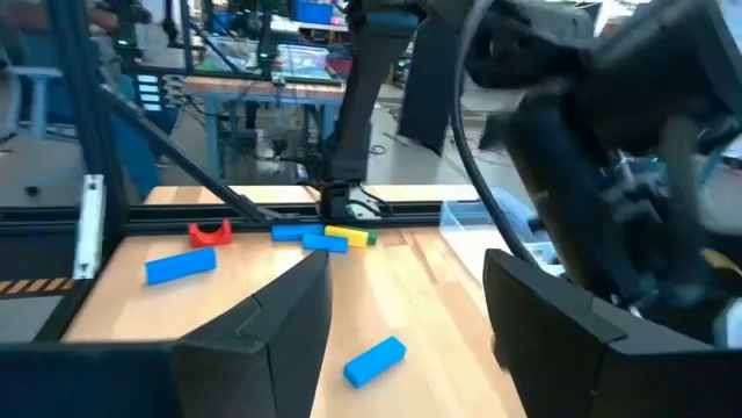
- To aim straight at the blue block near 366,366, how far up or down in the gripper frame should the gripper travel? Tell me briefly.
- I'd say 25.9 cm down.
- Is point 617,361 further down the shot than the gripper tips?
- Yes.
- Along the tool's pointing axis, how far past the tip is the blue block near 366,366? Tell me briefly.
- Approx. 23.4 cm.
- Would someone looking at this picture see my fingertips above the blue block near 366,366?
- Yes.
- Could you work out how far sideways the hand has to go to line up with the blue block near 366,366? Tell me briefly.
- Probably 1.4 cm to the left.
